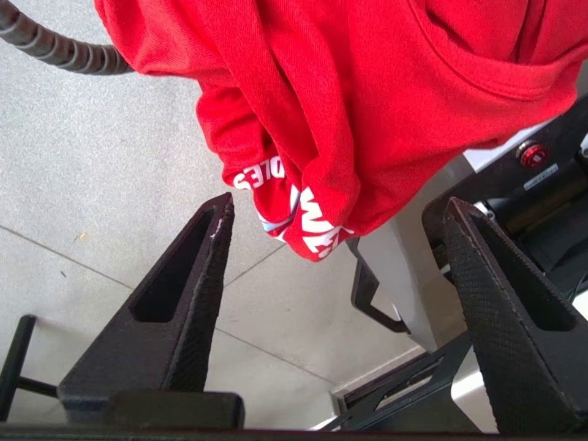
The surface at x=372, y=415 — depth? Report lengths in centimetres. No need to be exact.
around 35 centimetres
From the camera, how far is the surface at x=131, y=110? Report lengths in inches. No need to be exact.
around 23 inches
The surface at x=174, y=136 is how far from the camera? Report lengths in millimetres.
around 612 millimetres
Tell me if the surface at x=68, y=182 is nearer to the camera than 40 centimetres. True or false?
false
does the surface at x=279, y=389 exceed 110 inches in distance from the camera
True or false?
false
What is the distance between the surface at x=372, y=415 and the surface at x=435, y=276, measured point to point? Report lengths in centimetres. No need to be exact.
around 20 centimetres
